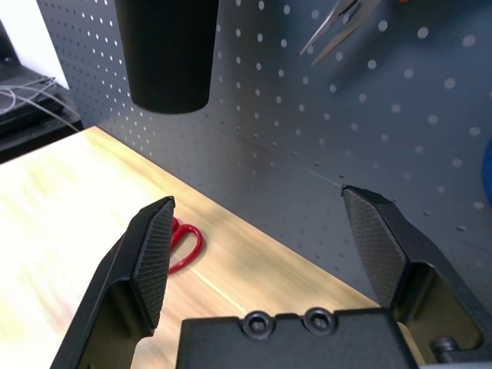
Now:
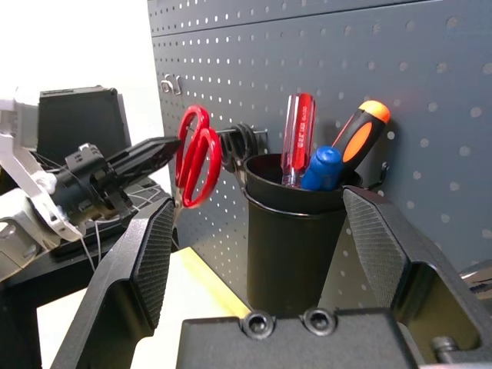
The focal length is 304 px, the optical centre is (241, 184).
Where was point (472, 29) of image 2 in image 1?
out of view
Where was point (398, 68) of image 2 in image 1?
out of view
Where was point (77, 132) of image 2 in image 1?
out of view
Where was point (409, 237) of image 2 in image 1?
on the gripper
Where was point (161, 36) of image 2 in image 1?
out of view
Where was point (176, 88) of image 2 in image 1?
out of view
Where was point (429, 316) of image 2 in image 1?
on the gripper
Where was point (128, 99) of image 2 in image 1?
out of view
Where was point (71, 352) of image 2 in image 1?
on the gripper
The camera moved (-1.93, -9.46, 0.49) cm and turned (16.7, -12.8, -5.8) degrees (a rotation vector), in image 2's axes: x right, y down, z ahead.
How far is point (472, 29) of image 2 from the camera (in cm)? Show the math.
Same point in image 1: out of view, so can't triangulate
Depth by eye ≈ 15.9 cm
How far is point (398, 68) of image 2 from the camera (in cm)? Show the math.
Same point in image 1: out of view, so can't triangulate
Depth by eye ≈ 19.4 cm
